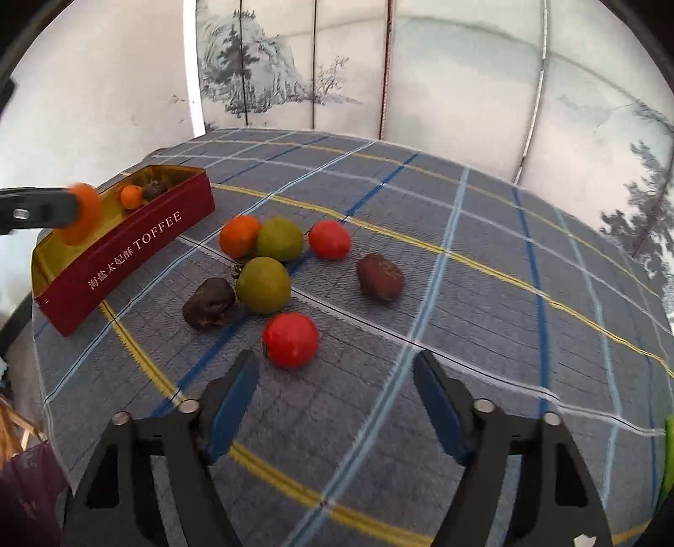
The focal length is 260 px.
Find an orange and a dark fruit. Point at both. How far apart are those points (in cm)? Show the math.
Orange: pixel (237, 240), depth ≈ 19.1 cm
Dark fruit: pixel (380, 278), depth ≈ 16.7 cm
Offset in the image plane ≈ 11.0 cm
Depth offset = 19.1 − 16.7 = 2.4 cm
Distance = √(offset in the image plane² + depth offset²) = √(11.0² + 2.4²) = 11.3 cm
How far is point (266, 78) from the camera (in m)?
1.01
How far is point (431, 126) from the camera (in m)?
0.69
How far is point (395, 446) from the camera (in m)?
0.11
